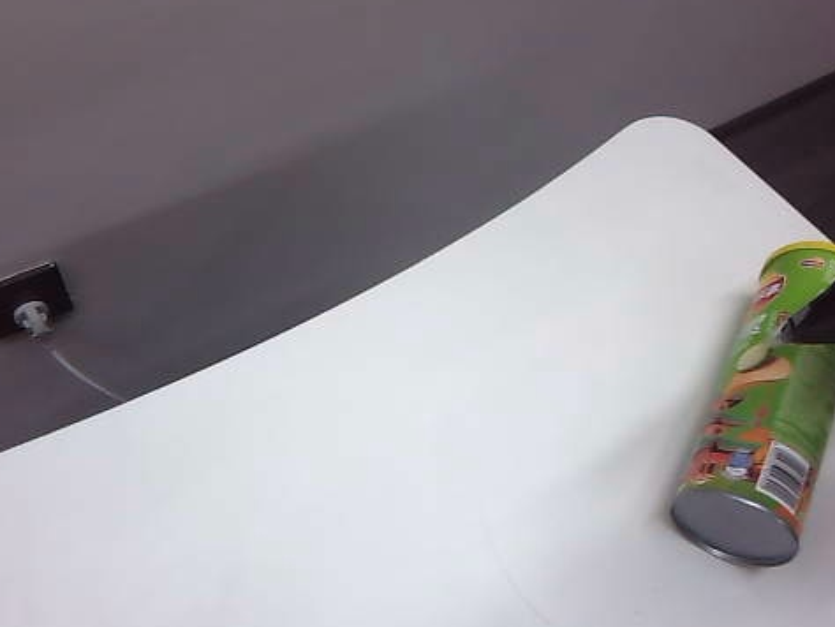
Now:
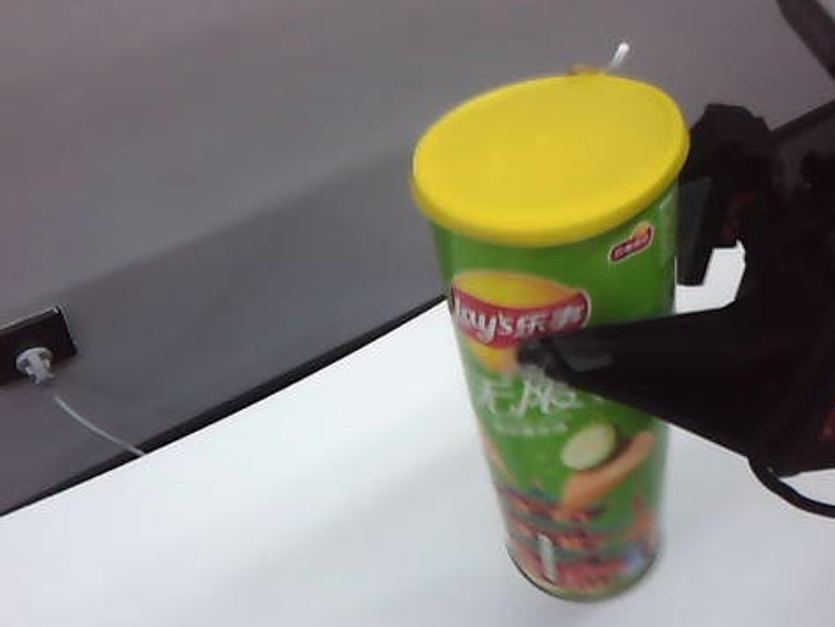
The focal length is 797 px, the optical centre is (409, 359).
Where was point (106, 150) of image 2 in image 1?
[101, 104]
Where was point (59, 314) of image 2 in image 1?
[55, 269]
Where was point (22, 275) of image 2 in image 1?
[18, 229]
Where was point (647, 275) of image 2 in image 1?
moved
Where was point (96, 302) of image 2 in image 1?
[92, 257]
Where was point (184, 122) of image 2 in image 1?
[178, 77]
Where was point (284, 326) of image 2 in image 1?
[279, 287]
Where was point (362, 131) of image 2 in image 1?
[357, 90]
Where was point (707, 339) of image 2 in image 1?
moved
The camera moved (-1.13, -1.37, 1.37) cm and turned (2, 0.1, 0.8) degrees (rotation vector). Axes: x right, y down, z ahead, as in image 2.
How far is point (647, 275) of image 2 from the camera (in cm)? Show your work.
In image 1: it moved, so can't triangulate
Depth by eye ≈ 23.8 cm
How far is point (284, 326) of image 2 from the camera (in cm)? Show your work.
In image 1: (279, 287)
Lens distortion: small
Corrected for the turn = (279, 287) rotated by (-2, -0.1, -0.8) degrees = (277, 317)
Parallax in y = 317 − 326 = -9 px, too small to triangulate
Depth by eye ≈ 107.1 cm
